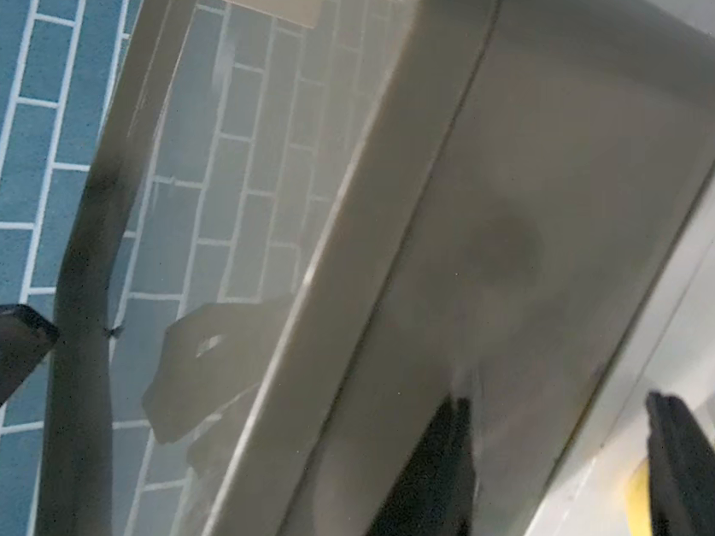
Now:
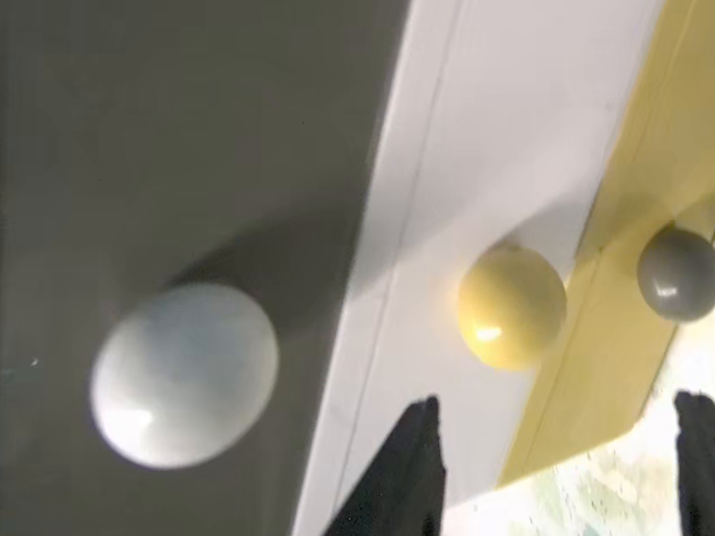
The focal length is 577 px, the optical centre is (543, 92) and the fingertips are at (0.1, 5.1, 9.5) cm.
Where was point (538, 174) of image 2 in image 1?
[713, 368]
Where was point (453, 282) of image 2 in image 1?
[624, 478]
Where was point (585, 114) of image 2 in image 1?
out of view
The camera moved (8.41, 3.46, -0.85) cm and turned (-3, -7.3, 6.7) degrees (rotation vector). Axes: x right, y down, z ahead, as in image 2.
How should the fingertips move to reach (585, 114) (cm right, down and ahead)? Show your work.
In image 1: out of view, so can't triangulate
Depth by eye ≈ 15.8 cm
Right of the camera = (x - centre x) * depth / focal length = (585 - 543) * 15.8 / 577 = 1.2 cm
Down from the camera = (y - centre y) * depth / focal length = (114 - 92) * 15.8 / 577 = 0.6 cm
From the fingertips = (right, down, depth) - fingertips = (1.2, 0.6, 15.8) - (0.1, 5.1, 9.5) = (1.1, -4.5, 6.3) cm
Between the fingers? no
